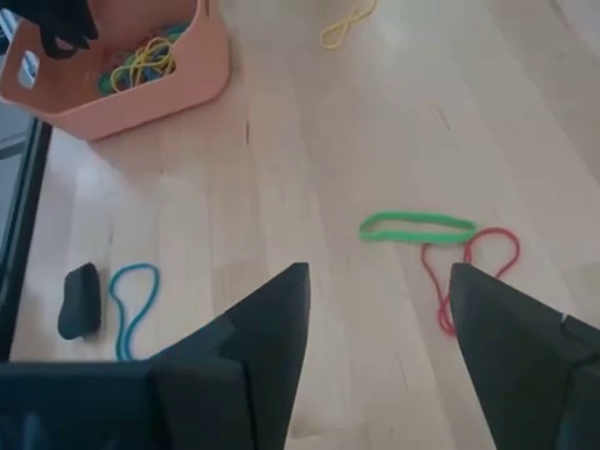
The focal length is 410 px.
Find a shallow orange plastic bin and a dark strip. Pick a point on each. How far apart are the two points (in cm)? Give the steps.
Shallow orange plastic bin: at (63, 99), depth ~ 42.3 cm
Dark strip: at (8, 285), depth ~ 36.2 cm
Gap across the image ~ 18.6 cm
Depth gap = 42.3 - 36.2 = 6.1 cm
Total distance = sqrt(gap across the image**2 + depth gap**2) = sqrt(18.6**2 + 6.1**2) = 19.6 cm
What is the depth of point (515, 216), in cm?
27.5
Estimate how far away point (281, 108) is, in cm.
37.5
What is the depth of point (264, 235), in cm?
32.0
